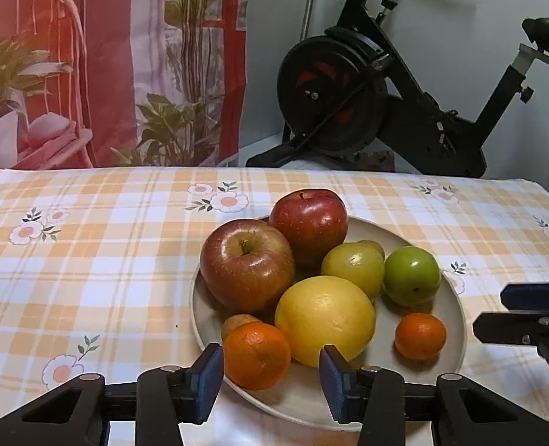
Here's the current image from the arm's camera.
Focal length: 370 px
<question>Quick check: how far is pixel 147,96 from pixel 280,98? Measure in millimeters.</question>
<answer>862 millimetres</answer>
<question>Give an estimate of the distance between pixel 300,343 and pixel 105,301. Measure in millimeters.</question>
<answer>155 millimetres</answer>
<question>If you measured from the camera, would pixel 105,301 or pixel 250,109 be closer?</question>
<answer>Pixel 105,301</answer>
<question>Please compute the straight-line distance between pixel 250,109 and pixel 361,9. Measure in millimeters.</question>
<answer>630 millimetres</answer>
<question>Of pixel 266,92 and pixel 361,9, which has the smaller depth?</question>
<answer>Pixel 361,9</answer>
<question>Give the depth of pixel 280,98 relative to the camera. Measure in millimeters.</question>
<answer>1480 millimetres</answer>
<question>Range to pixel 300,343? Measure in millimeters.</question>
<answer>199 millimetres</answer>
